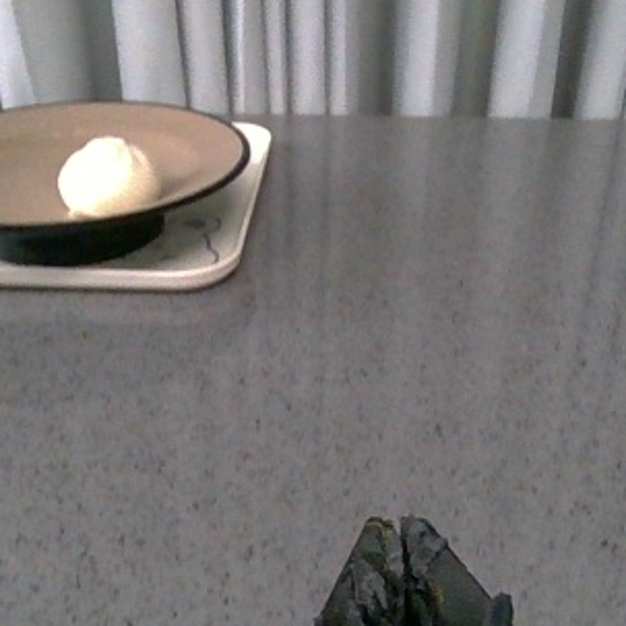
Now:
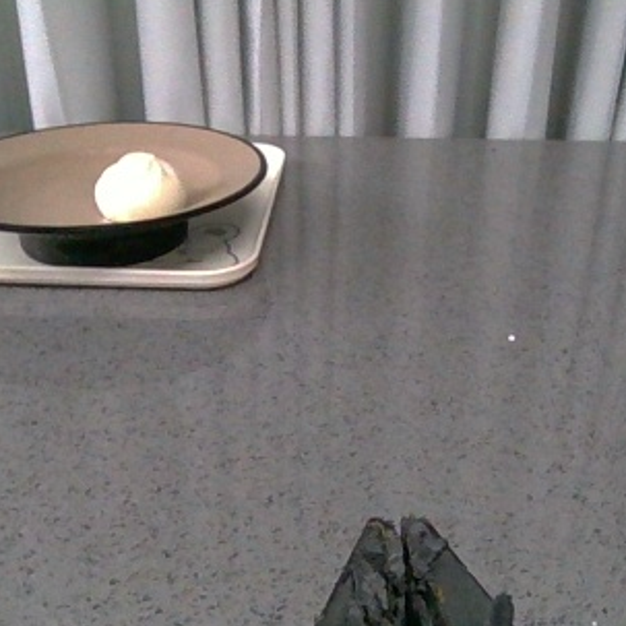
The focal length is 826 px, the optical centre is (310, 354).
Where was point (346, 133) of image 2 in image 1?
[337, 111]
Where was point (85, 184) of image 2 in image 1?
[49, 173]
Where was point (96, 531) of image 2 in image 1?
[46, 593]
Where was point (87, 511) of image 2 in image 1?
[38, 566]
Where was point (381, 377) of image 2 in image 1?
[377, 395]
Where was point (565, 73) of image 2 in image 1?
[572, 47]
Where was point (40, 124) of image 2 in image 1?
[7, 103]
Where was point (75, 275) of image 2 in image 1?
[36, 276]
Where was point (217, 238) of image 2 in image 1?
[196, 231]
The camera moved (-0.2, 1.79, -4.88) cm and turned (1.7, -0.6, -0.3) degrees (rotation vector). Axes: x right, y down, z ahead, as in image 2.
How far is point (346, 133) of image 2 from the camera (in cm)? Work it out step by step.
Same point in image 1: (337, 111)
Lens distortion: small
With the camera's turn undone = (337, 111) rotated by (-1.7, 0.6, 0.3) degrees = (347, 137)
Parallax in y = 137 - 133 = 4 px, too small to triangulate
Depth ≈ 78.1 cm
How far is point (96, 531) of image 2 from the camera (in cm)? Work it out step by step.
Same point in image 1: (46, 593)
Lens distortion: small
With the camera's turn undone = (46, 593) rotated by (-1.7, 0.6, 0.3) degrees = (52, 618)
Parallax in y = 618 - 531 = 87 px
Pixels from centre = 618 - 354 = 264 px
Depth = (focal length · move down - pixels from centre · move ahead) / parallax = (826 · 1.79 - 264 · (-4.88)) / 87 = (1478.54 - (-1288.32)) / 87 = 2766.86 / 87 = 31.8 cm
